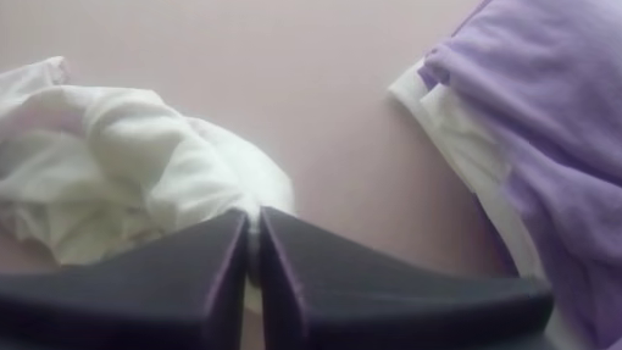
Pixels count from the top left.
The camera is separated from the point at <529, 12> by 20.8cm.
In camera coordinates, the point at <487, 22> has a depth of 23.5cm.
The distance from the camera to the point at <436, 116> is 26.6cm.
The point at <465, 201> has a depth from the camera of 31.6cm.
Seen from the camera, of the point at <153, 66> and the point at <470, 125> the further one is the point at <153, 66>.
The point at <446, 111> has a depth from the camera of 25.7cm.
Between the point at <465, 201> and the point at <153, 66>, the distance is 31.6cm.
